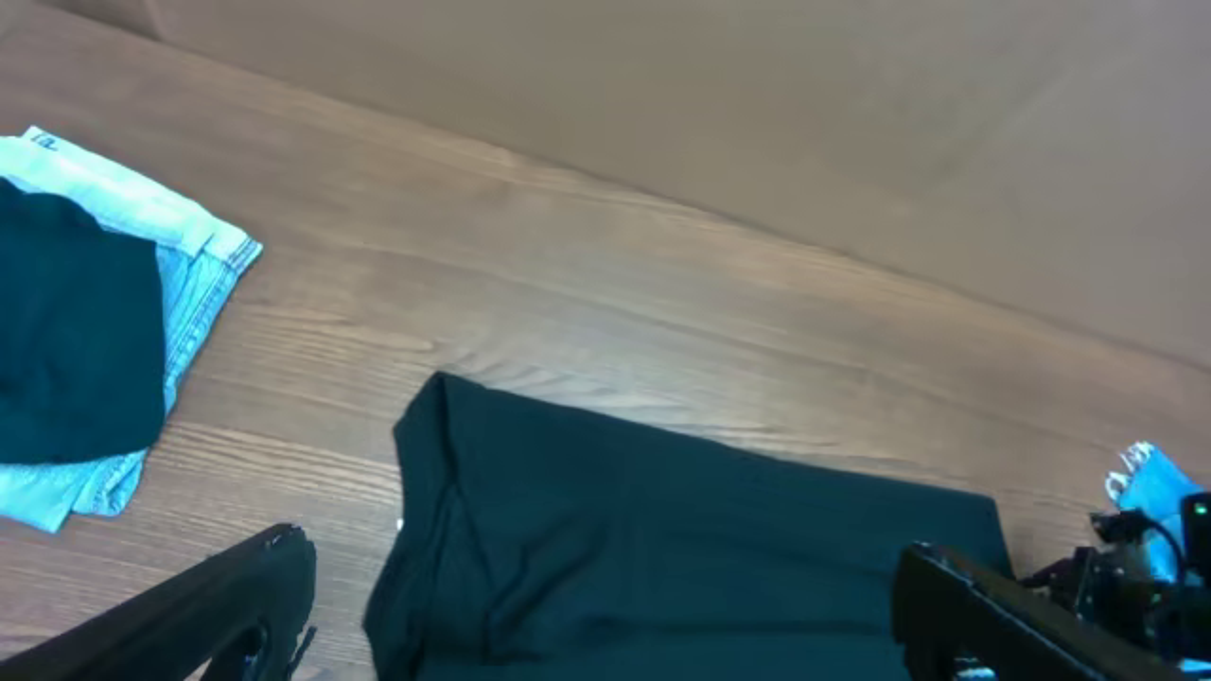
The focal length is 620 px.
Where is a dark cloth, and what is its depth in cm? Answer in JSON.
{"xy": [82, 309], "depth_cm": 44.3}
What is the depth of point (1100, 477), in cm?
76.4
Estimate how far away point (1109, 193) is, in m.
0.646
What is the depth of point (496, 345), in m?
0.610
